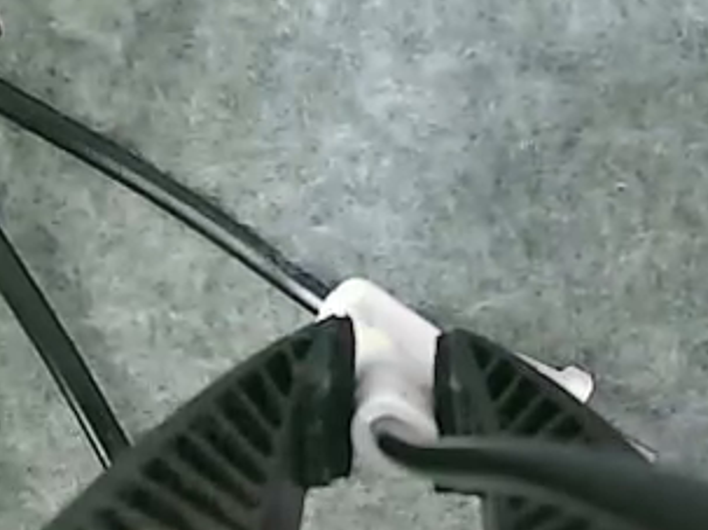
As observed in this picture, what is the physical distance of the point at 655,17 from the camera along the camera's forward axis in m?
0.177

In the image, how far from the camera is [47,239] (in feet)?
0.620

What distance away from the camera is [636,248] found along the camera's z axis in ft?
0.594

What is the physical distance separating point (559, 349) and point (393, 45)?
60mm

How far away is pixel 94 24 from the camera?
0.606ft

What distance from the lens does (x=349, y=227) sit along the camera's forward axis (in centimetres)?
18.5

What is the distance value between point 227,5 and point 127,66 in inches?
0.80

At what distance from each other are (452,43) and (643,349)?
0.206 ft

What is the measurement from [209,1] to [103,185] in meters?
0.037

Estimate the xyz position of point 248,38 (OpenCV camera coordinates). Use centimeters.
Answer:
(-1.8, -3.9, 18.3)

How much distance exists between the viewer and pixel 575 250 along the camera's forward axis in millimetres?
182

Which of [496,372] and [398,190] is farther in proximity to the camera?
[398,190]

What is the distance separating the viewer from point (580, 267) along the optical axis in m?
0.182

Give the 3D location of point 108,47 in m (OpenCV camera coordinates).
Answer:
(-0.042, -0.038, 0.185)

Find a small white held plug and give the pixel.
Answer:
(377,325)

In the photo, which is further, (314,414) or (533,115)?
(533,115)

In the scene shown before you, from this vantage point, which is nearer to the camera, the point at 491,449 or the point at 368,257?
the point at 491,449

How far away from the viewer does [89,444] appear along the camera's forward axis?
0.192 metres
